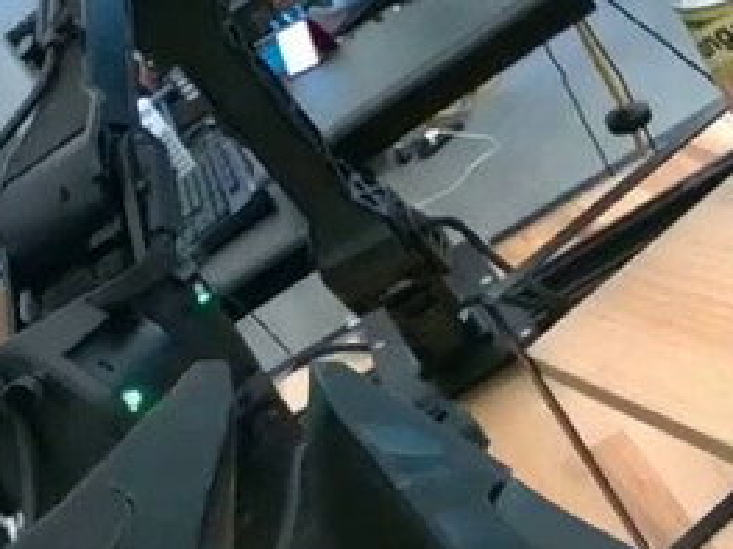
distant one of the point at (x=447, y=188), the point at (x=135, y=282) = The point at (x=447, y=188)
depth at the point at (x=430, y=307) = 71.5 centimetres
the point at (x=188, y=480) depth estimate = 7.2 centimetres
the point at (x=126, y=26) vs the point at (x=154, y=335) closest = The point at (x=154, y=335)
